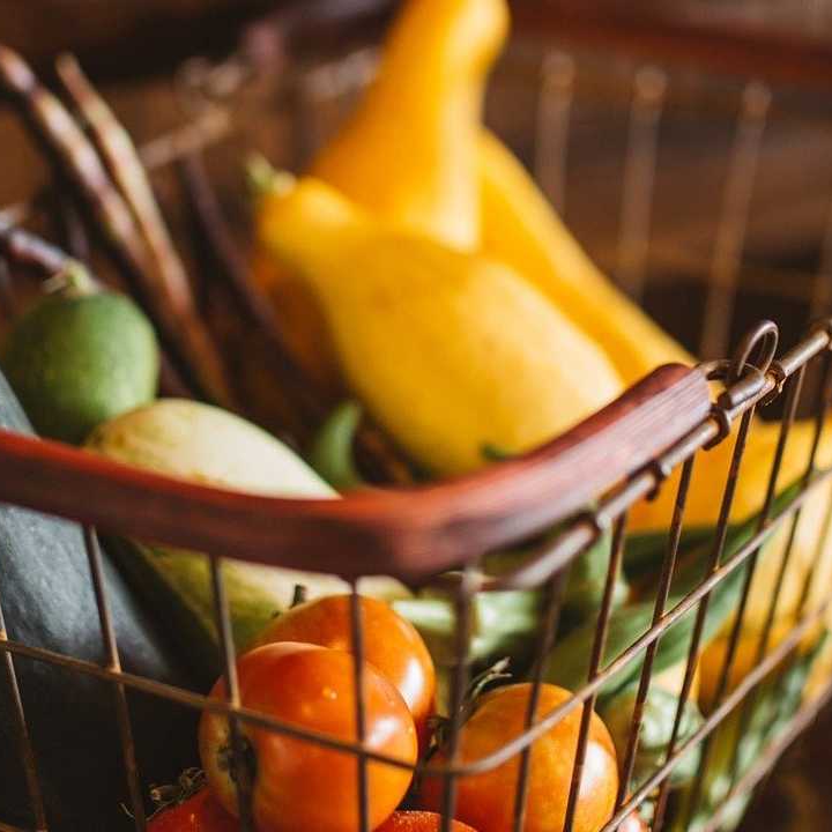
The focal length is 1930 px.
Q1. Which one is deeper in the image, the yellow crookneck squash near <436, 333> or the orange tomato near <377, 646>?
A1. the yellow crookneck squash

